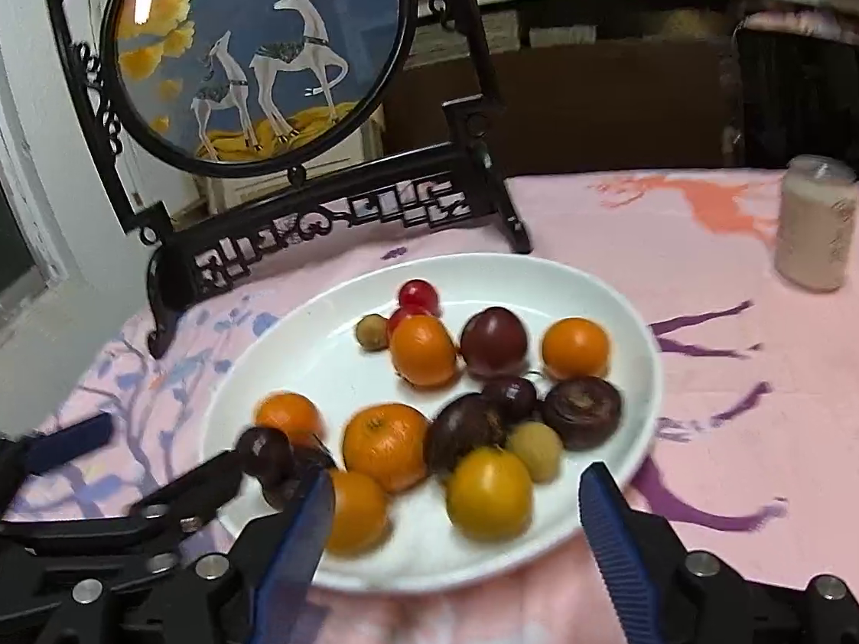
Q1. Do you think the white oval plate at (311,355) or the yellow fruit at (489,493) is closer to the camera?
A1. The yellow fruit is nearer the lens.

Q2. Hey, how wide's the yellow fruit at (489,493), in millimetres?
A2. 33 millimetres, roughly.

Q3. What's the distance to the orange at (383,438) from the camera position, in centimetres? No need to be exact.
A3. Roughly 21 centimetres from the viewpoint.

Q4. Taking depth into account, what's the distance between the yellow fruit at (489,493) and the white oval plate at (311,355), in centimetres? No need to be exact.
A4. About 19 centimetres.

